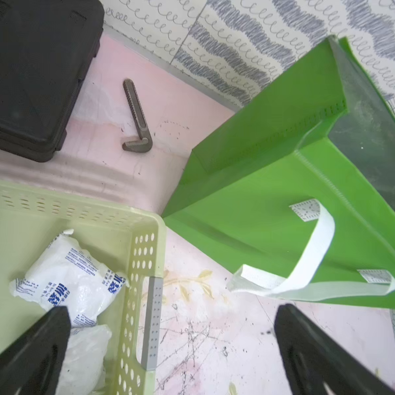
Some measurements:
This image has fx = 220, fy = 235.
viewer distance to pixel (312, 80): 20cm.
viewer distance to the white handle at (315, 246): 19cm.
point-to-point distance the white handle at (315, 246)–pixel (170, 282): 21cm.
